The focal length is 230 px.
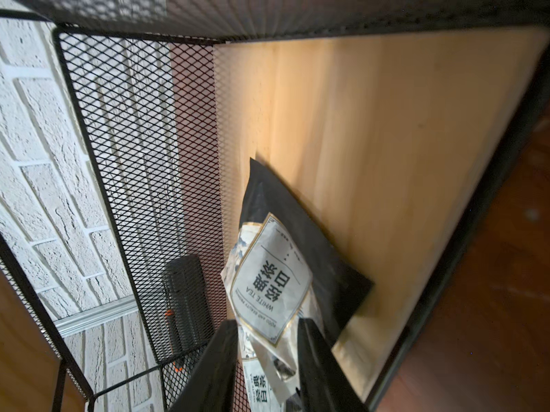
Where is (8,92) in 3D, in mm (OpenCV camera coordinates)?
(-358, -143, 303)

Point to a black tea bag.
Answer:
(328, 263)

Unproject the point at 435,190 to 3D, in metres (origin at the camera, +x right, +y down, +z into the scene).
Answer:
(0.044, -0.004, 0.065)

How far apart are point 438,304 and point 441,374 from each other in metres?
0.022

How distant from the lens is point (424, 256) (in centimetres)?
7.1

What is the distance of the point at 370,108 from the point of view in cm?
7.6

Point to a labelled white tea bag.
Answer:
(268, 282)

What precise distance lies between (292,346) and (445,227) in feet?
0.224

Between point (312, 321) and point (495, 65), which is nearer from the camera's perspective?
point (495, 65)

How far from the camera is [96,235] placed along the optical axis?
0.516 metres

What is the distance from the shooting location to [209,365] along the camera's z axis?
2.70 inches

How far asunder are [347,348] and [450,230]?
75 mm

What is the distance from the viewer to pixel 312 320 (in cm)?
9.4

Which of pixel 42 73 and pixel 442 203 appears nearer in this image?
pixel 442 203

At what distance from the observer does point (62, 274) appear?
539mm

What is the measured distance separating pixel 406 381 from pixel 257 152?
0.125 metres

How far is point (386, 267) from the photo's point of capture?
83 millimetres

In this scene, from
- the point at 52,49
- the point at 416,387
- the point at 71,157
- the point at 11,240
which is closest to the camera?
the point at 416,387

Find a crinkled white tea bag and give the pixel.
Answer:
(260, 384)

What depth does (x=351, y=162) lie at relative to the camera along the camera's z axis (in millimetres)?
87
